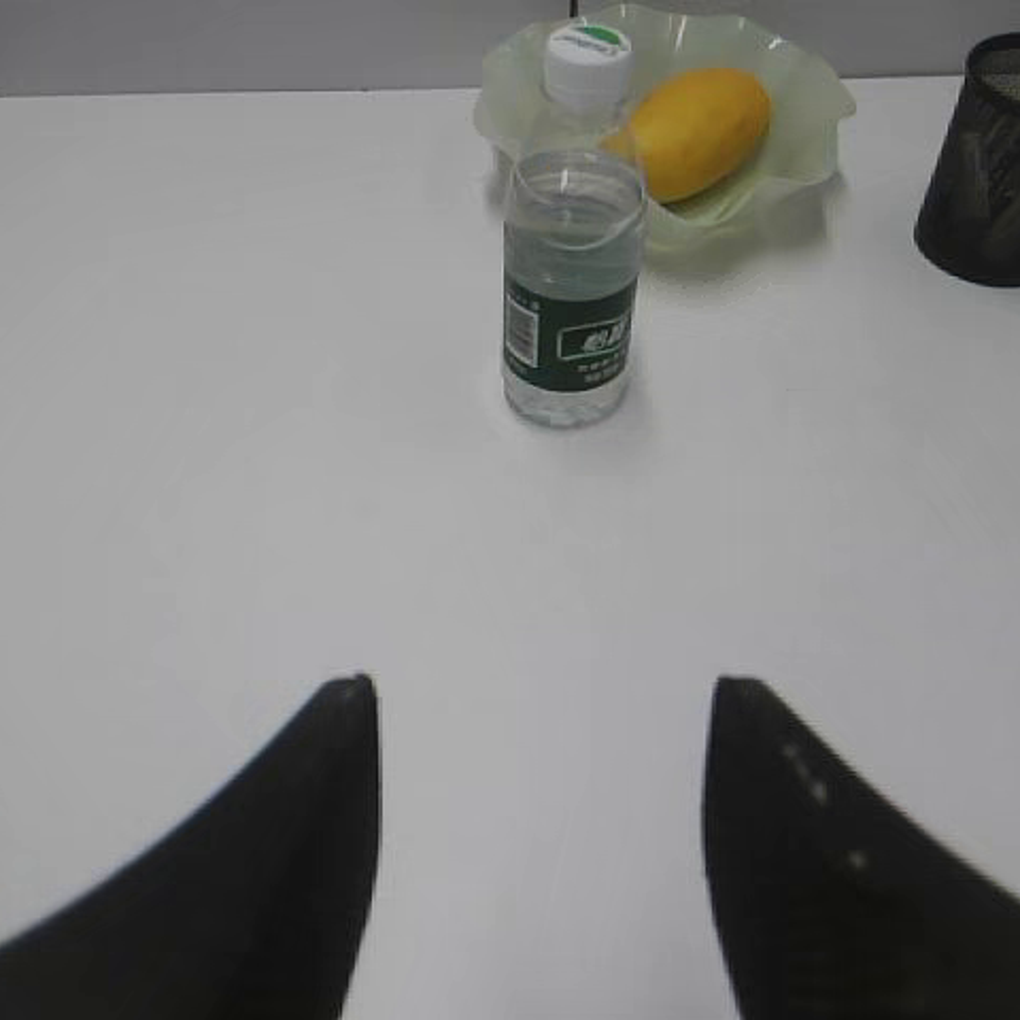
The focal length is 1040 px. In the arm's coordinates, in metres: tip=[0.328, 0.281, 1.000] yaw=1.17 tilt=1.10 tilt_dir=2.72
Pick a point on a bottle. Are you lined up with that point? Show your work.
Bottle: pixel (574, 279)
Going straight down, the gripper lands: below the picture
Offset right in the picture ≈ 0.024 m
Offset up in the picture ≈ 0.285 m
Picture right, in the arm's axes = (cos(yaw), sin(yaw)) = (cos(1.17), sin(1.17)) = (0.390, 0.921)
Picture up, in the arm's axes = (-sin(yaw), cos(yaw)) = (-0.921, 0.390)
Move = offset right × picture right + offset up × picture up = 0.024 × (0.390, 0.921) + 0.285 × (-0.921, 0.390) = (-0.253, 0.133) m
New position = tip + move = (0.328, 0.281) + (-0.253, 0.133) = (0.075, 0.414) m
Length of the move = √((-0.253)² + 0.133²) = 0.286 m
Lined up (within 0.02 m)? 0.286 ≥ 0.02, so no
